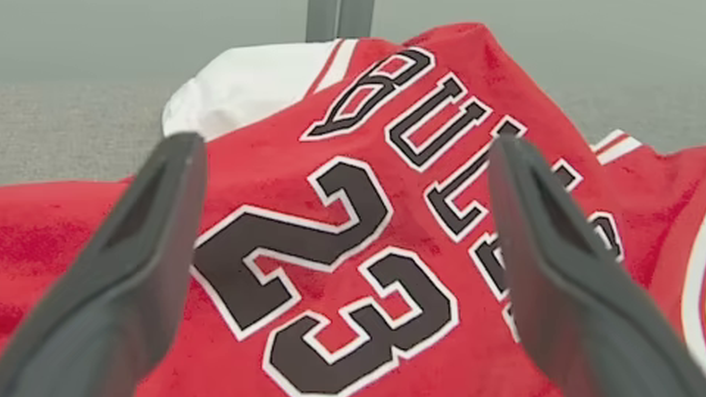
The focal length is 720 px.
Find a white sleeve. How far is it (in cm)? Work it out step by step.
Location: (256, 78)
Edge pixels: (162, 117), (353, 41)
Span in the image = √((353 - 162)² + (117 - 41)²) = 206 px
True span ≈ 10.8 cm
Distance from the camera = focal length · true span / span in the image = 720 · 10.8 / 206 = 37.7 cm
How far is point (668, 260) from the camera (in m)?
0.306
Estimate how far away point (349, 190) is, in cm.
28.5
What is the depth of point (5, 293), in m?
0.259
